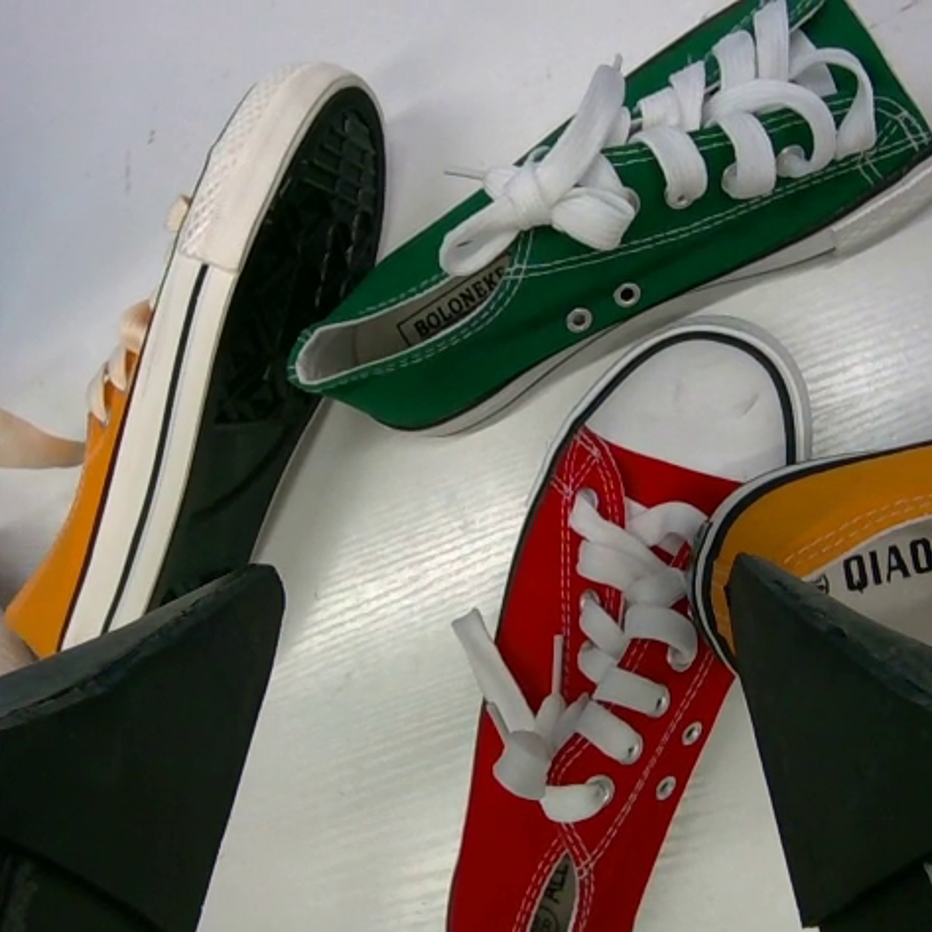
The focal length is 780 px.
Q: From the camera's view, which way should the gripper move to get away from the green sneaker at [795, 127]: right or left?
A: left
Q: If x increases rightward in the image, is the image x of the red shoe at [601, 690] minus the image x of the green sneaker negative or positive?
A: negative
Q: Is the list [the orange shoe at [199, 418], the red shoe at [601, 690]] already sorted by image x from largest to smallest, with x growing rightward?
A: no
